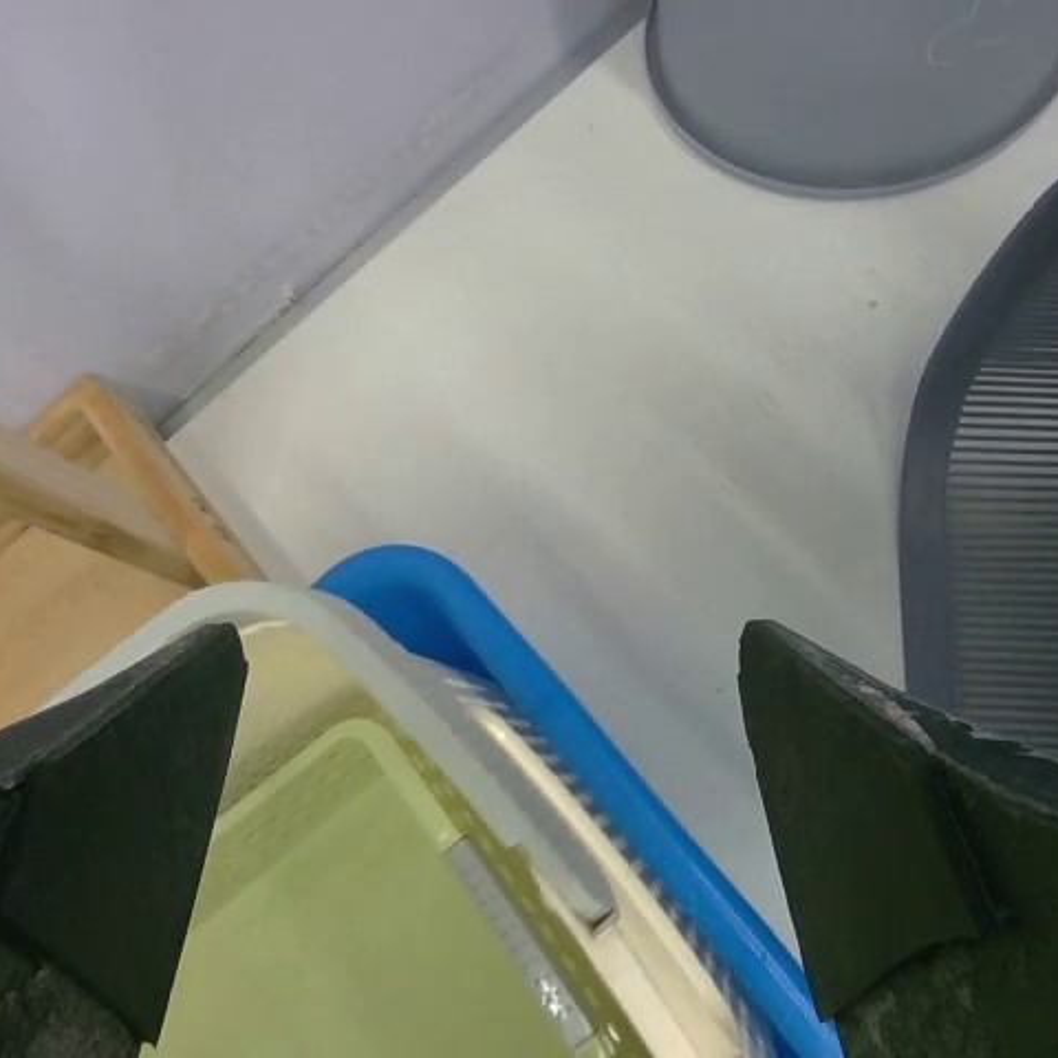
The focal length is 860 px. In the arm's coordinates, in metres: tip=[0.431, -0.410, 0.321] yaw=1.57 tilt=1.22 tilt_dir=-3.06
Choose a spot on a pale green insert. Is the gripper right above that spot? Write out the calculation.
Pale green insert: at (342, 942)
Going straight down, the gripper lands at: (607, 733)
Error right in the image ~ -0.152 m
Error up in the image ~ -0.088 m
Image right, in the arm's axes = (cos(yaw), sin(yaw)) = (cos(1.57), sin(1.57)) = (0.001, 1.000)
Image up, in the arm's axes = (-sin(yaw), cos(yaw)) = (-1.000, 0.001)
Move = error right * image right + error up * image up = -0.152 * (0.001, 1.000) + (-0.088) * (-1.000, 0.001) = (0.088, -0.152) m
New position = tip + move = (0.431, -0.410) + (0.088, -0.152) = (0.519, -0.562) m
Length of the move = sqrt(0.088**2 + (-0.152)**2) = 0.176 m
Lined up (within 0.02 m)? 0.176 >= 0.02, so no
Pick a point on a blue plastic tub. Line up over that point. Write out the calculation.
Blue plastic tub: at (411, 589)
Going straight down, the gripper lands at: (607, 733)
Error right in the image ~ -0.080 m
Error up in the image ~ 0.062 m
Image right, in the arm's axes = (cos(yaw), sin(yaw)) = (cos(1.57), sin(1.57)) = (0.001, 1.000)
Image up, in the arm's axes = (-sin(yaw), cos(yaw)) = (-1.000, 0.001)
Move = error right * image right + error up * image up = -0.080 * (0.001, 1.000) + 0.062 * (-1.000, 0.001) = (-0.062, -0.080) m
New position = tip + move = (0.431, -0.410) + (-0.062, -0.080) = (0.369, -0.490) m
Length of the move = sqrt((-0.062)**2 + (-0.080)**2) = 0.101 m
Lined up already (within 0.02 m)? 0.101 >= 0.02, so no
